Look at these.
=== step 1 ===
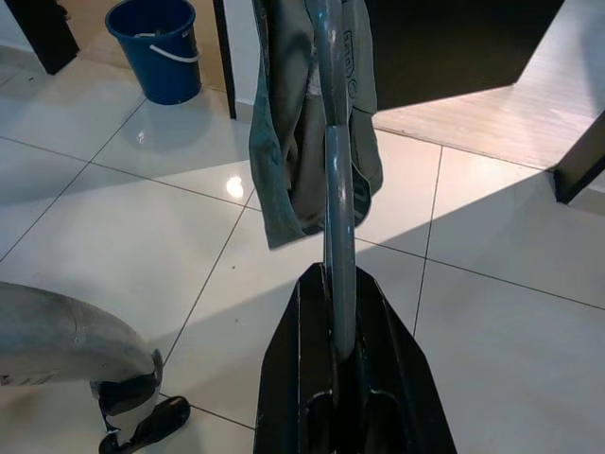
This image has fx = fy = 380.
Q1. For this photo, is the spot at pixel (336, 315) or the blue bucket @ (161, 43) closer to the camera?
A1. the spot at pixel (336, 315)

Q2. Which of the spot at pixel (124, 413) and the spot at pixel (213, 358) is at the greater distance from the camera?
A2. the spot at pixel (213, 358)

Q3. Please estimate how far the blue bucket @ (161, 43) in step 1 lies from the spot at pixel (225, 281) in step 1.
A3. 79.3 cm

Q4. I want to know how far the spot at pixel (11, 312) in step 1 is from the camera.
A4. 34.8 cm

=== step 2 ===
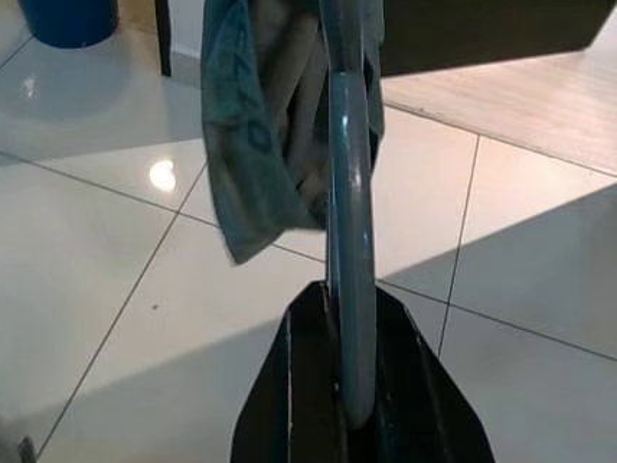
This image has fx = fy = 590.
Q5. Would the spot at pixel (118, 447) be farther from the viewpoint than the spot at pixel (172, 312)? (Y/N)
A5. N

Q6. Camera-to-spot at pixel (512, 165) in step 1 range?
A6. 128.7 cm

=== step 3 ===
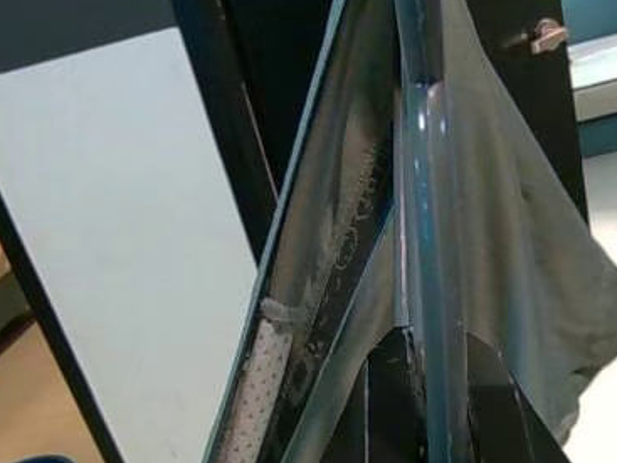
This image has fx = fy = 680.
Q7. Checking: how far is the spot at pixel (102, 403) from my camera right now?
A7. 112.4 cm

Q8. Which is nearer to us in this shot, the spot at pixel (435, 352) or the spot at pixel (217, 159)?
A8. the spot at pixel (435, 352)

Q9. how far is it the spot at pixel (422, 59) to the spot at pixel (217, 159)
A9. 94.0 cm

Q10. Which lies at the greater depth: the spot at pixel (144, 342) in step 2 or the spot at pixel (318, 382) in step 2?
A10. the spot at pixel (144, 342) in step 2

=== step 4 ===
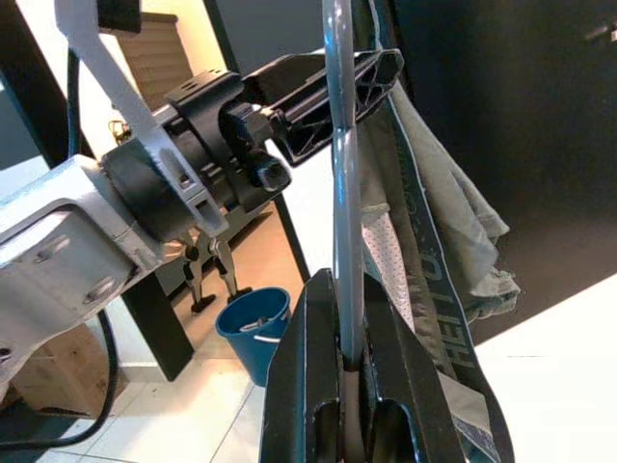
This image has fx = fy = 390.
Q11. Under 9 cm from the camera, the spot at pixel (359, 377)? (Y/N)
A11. Y

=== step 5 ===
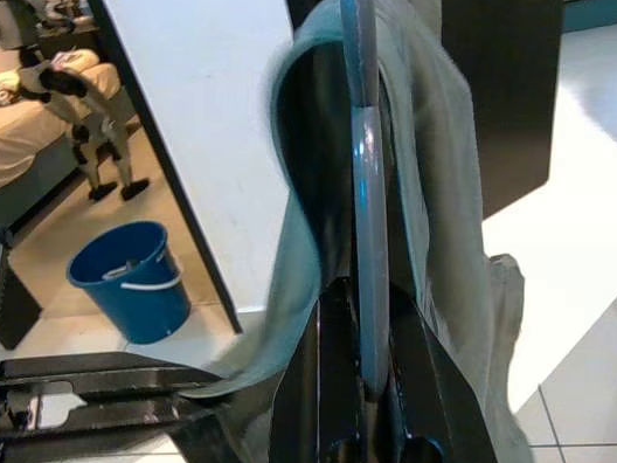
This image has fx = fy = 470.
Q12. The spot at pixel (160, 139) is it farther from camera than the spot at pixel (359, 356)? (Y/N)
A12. Y

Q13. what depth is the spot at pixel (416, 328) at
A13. 7.9 cm

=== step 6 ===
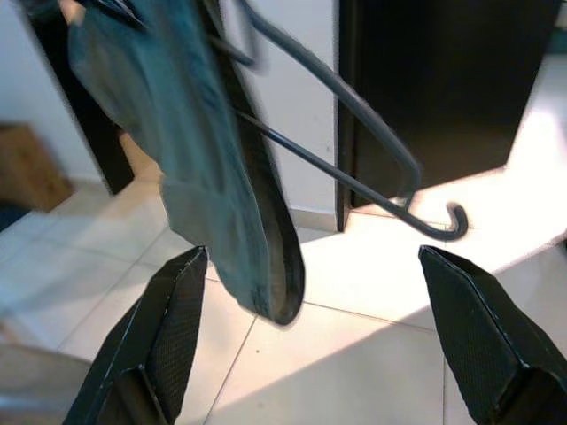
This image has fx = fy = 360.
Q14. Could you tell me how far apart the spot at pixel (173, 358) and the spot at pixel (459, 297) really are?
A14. 7.0 cm

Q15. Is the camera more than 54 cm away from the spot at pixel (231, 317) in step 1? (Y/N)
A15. Y

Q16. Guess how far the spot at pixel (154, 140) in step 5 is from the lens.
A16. 103.1 cm

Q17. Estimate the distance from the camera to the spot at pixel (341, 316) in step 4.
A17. 7.5 cm

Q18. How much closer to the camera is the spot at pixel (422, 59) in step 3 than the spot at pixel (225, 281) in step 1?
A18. 94.4 cm

